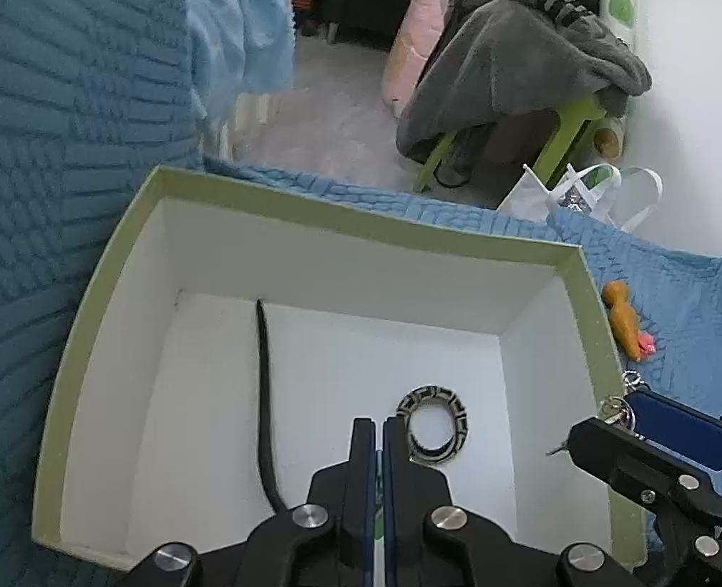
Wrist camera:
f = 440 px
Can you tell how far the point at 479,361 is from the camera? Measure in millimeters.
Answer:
It's roughly 304 mm from the lens.
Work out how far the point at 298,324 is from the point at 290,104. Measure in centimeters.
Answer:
Estimated: 104.8 cm.
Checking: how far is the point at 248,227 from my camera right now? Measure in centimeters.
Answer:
The point at 248,227 sits about 22.8 cm away.
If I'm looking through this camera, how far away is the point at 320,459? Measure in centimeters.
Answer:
Approximately 24.2 cm.
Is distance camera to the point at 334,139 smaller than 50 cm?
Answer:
No
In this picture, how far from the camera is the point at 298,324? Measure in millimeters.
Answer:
Looks like 290 mm.
